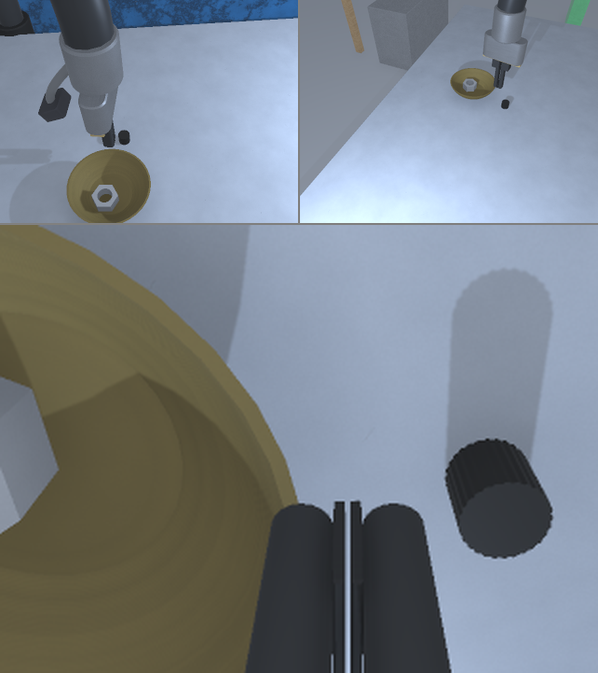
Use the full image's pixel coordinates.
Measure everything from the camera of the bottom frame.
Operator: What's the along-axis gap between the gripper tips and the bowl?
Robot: 45 millimeters
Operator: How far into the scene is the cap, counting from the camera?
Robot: 138 millimeters
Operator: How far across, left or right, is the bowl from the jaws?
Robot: left by 61 millimeters
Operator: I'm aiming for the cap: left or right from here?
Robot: right
